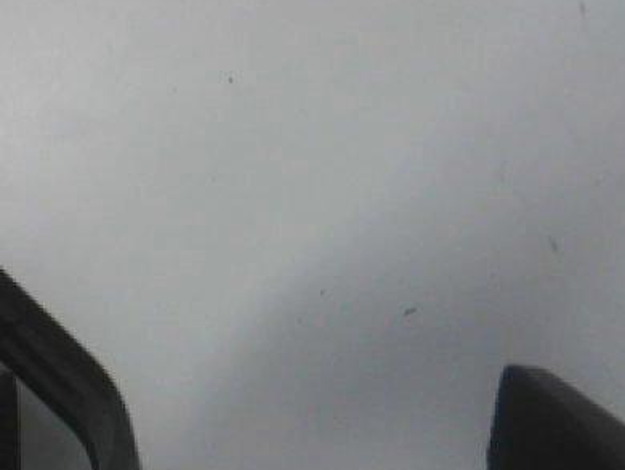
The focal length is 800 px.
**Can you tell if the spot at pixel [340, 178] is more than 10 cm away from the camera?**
Yep

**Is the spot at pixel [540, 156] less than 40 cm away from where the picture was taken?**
Yep

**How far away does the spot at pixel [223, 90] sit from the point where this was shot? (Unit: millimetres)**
266

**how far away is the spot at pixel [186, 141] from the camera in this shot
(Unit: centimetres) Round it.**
27

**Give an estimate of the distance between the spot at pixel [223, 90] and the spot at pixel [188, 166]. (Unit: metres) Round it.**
0.03

